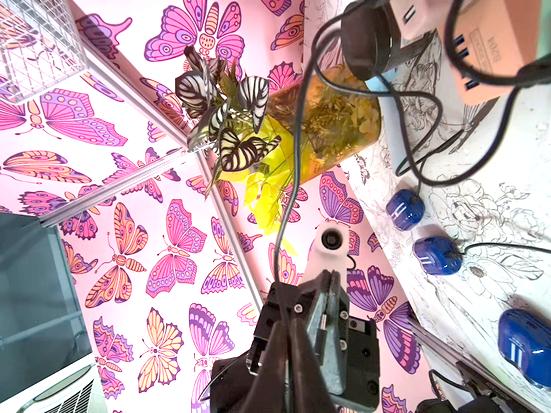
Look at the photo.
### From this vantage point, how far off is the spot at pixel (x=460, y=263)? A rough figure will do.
Roughly 309 mm.

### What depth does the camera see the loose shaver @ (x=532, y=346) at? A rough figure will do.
Roughly 222 mm from the viewpoint.

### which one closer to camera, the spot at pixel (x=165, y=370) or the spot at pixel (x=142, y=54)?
The spot at pixel (x=142, y=54) is nearer.

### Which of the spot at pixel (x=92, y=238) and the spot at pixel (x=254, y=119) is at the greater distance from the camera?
the spot at pixel (x=92, y=238)

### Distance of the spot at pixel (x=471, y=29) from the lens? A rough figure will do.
Its depth is about 150 mm.

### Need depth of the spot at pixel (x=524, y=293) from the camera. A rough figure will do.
Roughly 237 mm.

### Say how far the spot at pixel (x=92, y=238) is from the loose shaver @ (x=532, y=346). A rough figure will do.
Just about 1065 mm.

